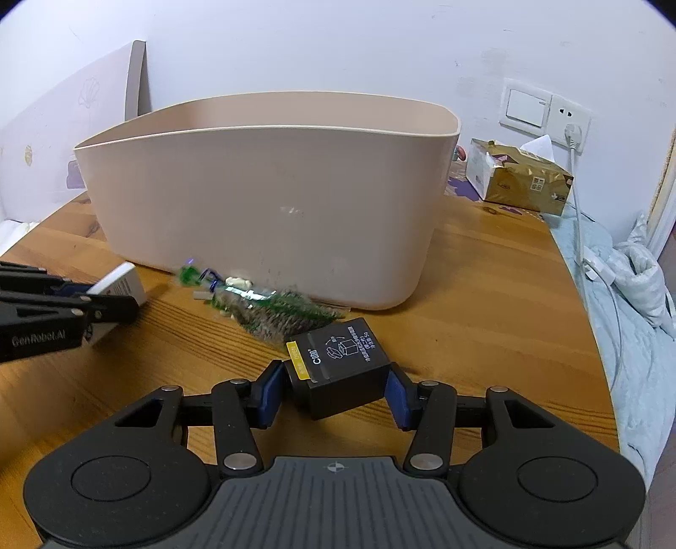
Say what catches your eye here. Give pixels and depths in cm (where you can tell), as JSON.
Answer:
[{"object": "white cable", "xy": [579, 244]}, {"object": "gold tissue box", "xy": [520, 182], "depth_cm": 33.4}, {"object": "wall socket", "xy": [567, 118], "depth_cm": 37.4}, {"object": "black box", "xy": [340, 370], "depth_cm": 12.4}]

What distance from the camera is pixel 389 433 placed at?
0.15 m

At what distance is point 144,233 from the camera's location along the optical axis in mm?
192

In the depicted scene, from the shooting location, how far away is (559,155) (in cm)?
42.4

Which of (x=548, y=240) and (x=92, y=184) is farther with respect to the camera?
(x=548, y=240)

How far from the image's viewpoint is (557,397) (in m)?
0.16

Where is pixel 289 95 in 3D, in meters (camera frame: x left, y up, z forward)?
(0.051, 0.216, 0.284)

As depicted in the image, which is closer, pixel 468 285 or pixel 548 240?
pixel 468 285

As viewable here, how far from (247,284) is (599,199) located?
647 mm

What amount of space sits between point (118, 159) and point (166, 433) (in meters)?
0.17

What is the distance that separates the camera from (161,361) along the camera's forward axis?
0.565 ft

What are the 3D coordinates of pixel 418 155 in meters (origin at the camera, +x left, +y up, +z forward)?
(-0.036, 0.062, 0.125)

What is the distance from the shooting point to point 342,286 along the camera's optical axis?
186 mm

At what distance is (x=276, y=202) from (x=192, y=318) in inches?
4.16

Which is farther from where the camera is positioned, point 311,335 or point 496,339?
point 496,339

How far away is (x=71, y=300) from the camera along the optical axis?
0.433ft

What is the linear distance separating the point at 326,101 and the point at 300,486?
0.33 m

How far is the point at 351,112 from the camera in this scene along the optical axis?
0.928 ft
